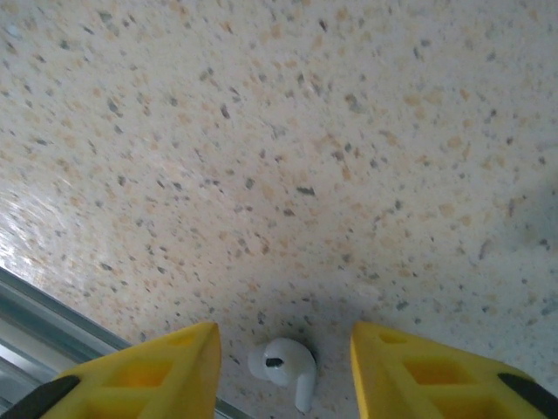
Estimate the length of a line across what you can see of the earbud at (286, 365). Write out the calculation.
Real span ≈ 2.6 cm
Opposite edges: (259, 345), (314, 387)
Span in pixels = √((314 - 259)² + (387 - 345)²) = 69 px
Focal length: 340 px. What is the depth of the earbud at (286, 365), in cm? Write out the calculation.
Depth = focal length · real span / span in pixels = 340 · 2.6 / 69 = 12.8 cm
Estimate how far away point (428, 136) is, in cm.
9.1
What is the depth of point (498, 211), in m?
0.09
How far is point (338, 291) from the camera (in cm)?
11.2
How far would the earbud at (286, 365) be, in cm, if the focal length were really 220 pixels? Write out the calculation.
Depth = focal length · real span / span in pixels = 220 · 2.6 / 69 = 8.3 cm
